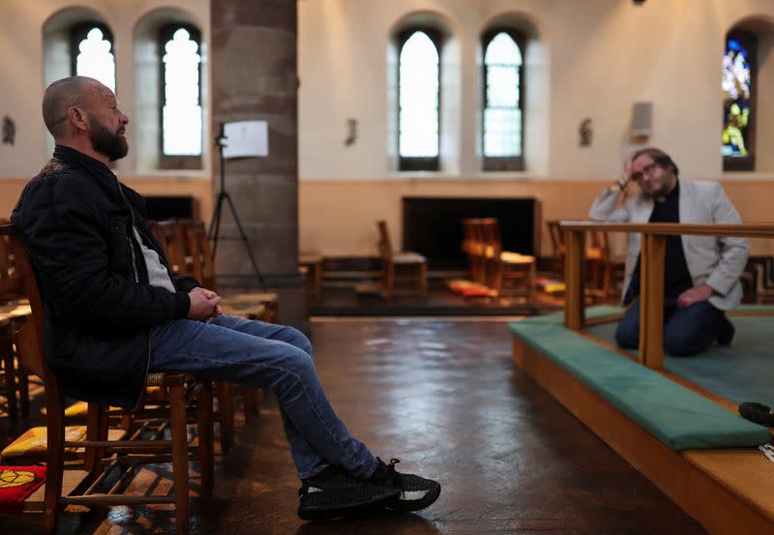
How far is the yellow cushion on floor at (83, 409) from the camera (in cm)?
321.5
